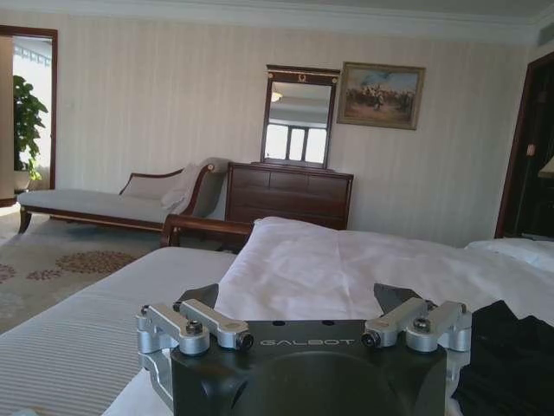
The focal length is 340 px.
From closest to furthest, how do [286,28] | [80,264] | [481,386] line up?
1. [481,386]
2. [80,264]
3. [286,28]

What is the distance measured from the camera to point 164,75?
11.541 ft

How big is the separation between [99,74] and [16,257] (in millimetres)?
2092

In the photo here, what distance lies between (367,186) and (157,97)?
2.360 meters

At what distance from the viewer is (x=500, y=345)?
0.507 metres

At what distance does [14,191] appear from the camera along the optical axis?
14.622ft

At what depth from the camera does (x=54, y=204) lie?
304.4 centimetres

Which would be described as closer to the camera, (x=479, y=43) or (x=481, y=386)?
(x=481, y=386)

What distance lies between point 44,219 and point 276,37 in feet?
10.376

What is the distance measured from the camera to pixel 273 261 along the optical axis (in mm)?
993

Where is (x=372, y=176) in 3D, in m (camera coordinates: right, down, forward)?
(0.956, -0.362, 3.471)

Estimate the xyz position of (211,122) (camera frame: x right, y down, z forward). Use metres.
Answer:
(-0.693, -0.926, 3.539)

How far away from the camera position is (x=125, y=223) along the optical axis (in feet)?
9.888

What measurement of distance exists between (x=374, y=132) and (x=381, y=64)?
2.127ft

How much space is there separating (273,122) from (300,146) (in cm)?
35.9

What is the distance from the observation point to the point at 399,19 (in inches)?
128.39

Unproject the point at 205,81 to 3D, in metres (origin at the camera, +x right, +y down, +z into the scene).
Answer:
(-0.747, -1.333, 3.493)

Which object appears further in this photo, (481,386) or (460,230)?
(460,230)

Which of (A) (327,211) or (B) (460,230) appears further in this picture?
(B) (460,230)

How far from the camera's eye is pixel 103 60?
3549mm

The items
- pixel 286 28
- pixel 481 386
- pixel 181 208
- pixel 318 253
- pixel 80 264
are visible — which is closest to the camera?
pixel 481 386

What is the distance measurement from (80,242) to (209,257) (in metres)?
2.102

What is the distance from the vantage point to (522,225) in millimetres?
3221
